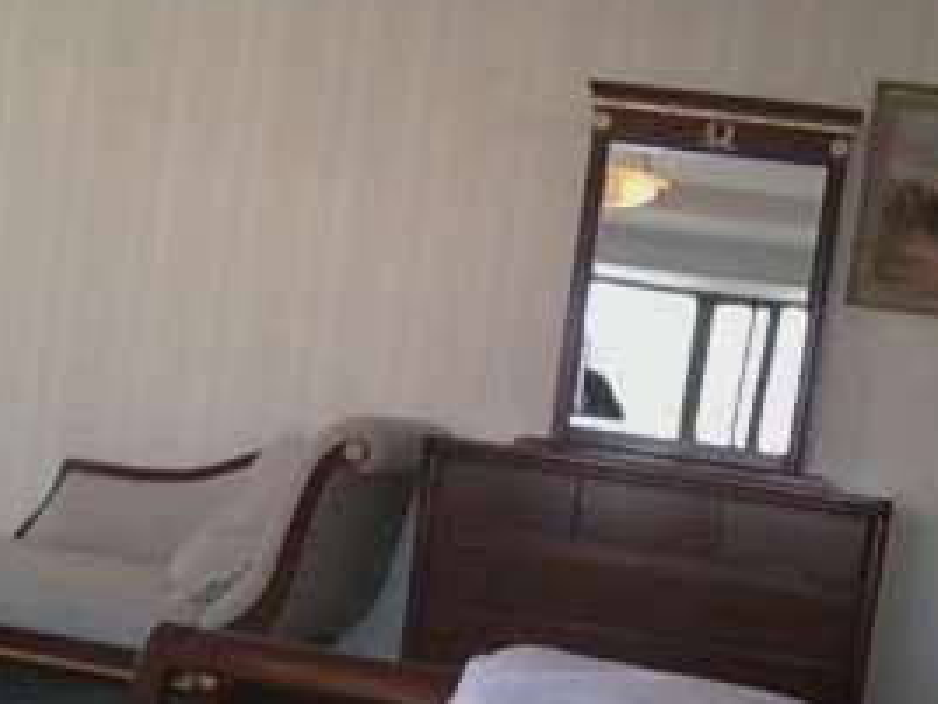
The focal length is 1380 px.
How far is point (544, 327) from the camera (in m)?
3.857
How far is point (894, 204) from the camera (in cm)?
371.8
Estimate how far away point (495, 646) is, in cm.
341.3
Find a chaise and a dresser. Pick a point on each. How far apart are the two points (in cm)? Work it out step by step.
Chaise: pixel (271, 541), depth ≈ 321.5 cm
Dresser: pixel (729, 576), depth ≈ 334.2 cm
Offset in the image plane ≈ 107.9 cm
Depth offset = 334.2 − 321.5 = 12.7 cm
Total distance = √(offset in the image plane² + depth offset²) = √(107.9² + 12.7²) = 108.6 cm
